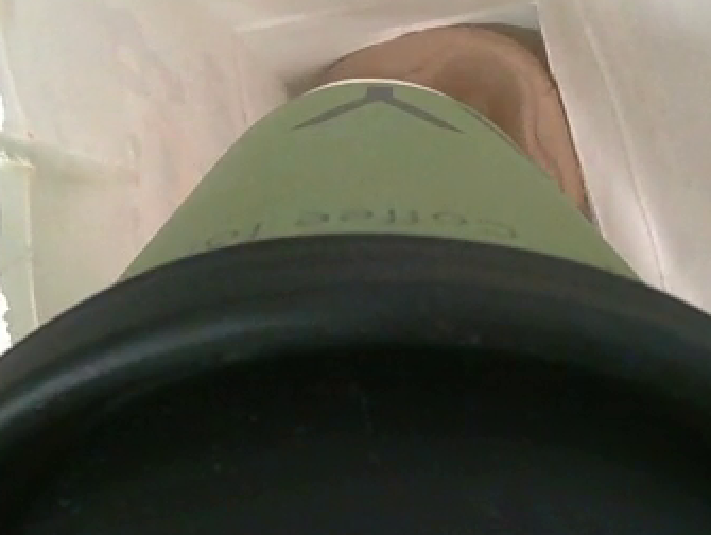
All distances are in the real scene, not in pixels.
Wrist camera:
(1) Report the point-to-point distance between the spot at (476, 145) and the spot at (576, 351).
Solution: 5.3 centimeters
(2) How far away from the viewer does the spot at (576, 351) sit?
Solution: 5.2 centimeters
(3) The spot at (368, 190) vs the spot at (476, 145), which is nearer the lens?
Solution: The spot at (368, 190)
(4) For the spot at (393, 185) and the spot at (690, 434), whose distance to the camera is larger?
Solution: The spot at (393, 185)
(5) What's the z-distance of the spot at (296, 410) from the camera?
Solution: 5.4 centimeters
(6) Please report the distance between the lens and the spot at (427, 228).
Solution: 6.5 centimeters
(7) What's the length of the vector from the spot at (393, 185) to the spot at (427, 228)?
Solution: 1.3 centimeters
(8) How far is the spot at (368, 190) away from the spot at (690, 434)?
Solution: 3.5 centimeters
